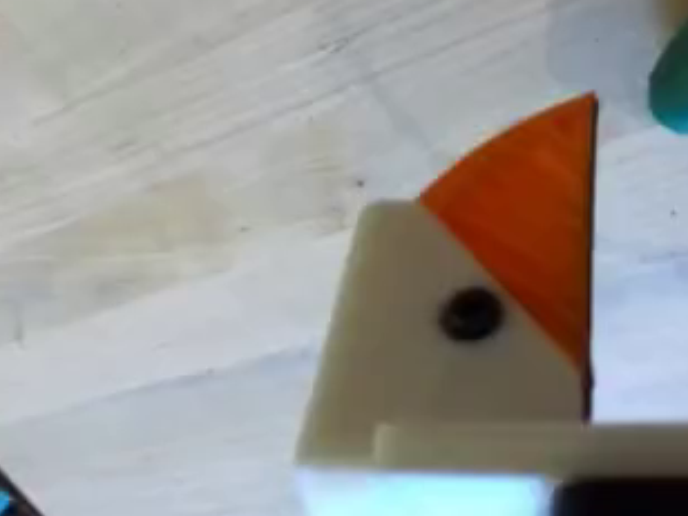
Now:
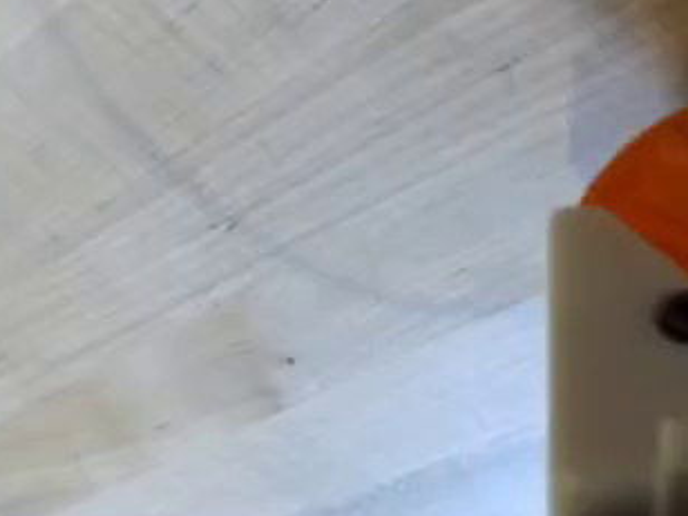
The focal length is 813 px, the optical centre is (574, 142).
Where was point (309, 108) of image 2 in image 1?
out of view
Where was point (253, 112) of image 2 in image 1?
out of view
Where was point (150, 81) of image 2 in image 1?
out of view
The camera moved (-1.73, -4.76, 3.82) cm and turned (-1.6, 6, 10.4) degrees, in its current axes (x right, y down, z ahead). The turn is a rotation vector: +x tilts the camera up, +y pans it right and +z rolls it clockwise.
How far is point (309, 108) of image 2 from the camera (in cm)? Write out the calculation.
Match in image 1: out of view, so can't triangulate
Depth by eye: about 21.6 cm
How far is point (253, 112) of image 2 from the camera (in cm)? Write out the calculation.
Match in image 1: out of view, so can't triangulate
Depth by eye: about 21.8 cm
